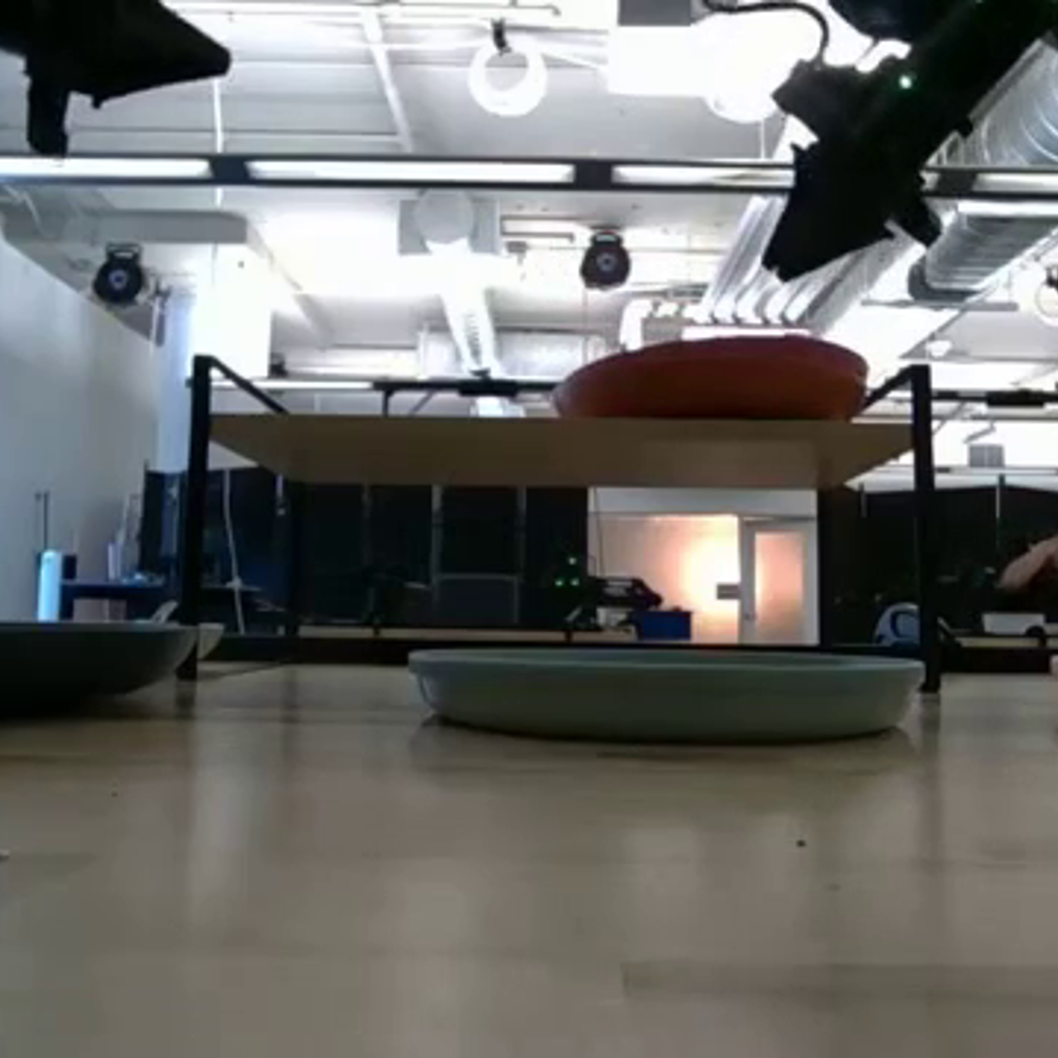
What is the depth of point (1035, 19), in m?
0.56
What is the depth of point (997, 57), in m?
0.57
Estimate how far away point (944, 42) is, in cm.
57.8
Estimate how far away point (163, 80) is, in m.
0.56
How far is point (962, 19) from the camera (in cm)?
57.3
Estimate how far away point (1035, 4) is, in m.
0.56
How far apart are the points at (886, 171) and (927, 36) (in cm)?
8.4
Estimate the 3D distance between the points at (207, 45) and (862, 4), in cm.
41.7
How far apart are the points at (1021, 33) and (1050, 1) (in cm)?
2.1
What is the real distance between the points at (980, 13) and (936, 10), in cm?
4.9
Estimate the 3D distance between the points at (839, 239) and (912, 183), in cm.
5.6
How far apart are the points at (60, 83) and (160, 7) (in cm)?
7.1
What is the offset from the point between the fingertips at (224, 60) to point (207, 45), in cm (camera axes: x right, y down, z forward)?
-0.6, -0.2, -1.3
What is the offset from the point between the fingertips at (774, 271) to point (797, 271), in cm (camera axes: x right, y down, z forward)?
1.6, 0.1, -0.2
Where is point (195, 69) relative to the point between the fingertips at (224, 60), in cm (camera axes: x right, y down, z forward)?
-1.3, 1.1, -1.2
